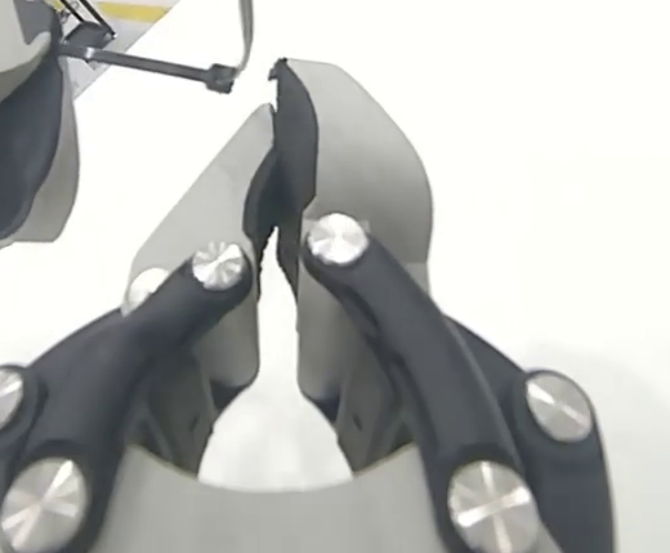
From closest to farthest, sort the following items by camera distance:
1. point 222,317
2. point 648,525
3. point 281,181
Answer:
point 222,317 → point 281,181 → point 648,525

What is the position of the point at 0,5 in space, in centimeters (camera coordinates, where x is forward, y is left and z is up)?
(9.9, 6.5, 5.2)

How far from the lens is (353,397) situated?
95mm

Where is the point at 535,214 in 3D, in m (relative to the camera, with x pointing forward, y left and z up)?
(0.251, -0.086, 0.029)

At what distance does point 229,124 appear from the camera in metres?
0.395

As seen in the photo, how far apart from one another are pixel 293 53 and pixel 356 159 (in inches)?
13.29

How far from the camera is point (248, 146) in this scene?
10.9cm

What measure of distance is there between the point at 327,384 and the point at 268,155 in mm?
41

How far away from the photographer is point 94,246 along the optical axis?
404mm

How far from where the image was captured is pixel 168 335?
0.081m

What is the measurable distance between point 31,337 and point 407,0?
333 millimetres

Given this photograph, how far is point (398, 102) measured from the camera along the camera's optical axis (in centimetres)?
32.3

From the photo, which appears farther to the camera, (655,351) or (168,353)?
(655,351)

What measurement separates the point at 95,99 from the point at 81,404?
20.53 inches

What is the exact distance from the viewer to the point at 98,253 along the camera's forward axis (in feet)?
1.303

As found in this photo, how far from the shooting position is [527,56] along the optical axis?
291 millimetres

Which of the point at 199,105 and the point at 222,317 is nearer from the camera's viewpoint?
the point at 222,317
